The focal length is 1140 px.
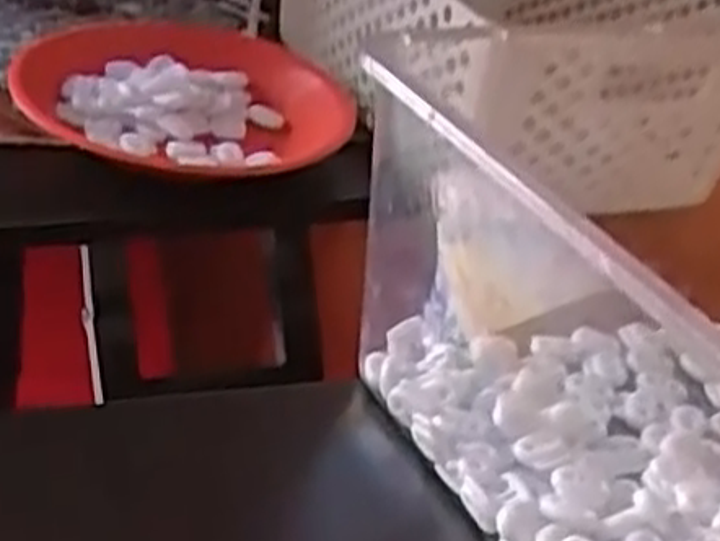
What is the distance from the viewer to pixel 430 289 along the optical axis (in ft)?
1.70

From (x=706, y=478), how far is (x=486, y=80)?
23.6cm

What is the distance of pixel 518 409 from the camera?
48.8 centimetres

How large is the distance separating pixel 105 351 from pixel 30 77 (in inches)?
7.80

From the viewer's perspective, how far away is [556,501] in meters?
0.44

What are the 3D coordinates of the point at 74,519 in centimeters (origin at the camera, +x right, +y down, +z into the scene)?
(-11.4, 10.0, 44.1)

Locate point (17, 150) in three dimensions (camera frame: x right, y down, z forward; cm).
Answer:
(-19.2, -6.8, 62.9)

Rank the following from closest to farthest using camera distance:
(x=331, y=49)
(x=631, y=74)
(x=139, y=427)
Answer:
1. (x=139, y=427)
2. (x=631, y=74)
3. (x=331, y=49)

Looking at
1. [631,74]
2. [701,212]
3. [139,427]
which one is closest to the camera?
[139,427]

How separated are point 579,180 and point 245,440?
290 mm

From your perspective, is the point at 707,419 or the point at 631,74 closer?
the point at 707,419

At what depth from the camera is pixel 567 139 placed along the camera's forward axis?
0.64 meters

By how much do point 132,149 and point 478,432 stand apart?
0.27m

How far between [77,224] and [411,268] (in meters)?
0.18

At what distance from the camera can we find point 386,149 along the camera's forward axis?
0.47 meters

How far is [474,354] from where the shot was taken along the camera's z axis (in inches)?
20.90

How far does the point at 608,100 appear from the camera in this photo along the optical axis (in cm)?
63.8

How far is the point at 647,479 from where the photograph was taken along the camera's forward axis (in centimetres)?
46.3

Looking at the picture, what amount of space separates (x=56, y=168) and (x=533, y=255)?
26.2 cm

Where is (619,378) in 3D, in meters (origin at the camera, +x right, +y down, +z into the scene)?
(0.115, 0.050, 0.531)

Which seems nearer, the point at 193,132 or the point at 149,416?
the point at 149,416

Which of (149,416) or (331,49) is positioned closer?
(149,416)

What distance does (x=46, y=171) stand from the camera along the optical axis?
2.045 feet
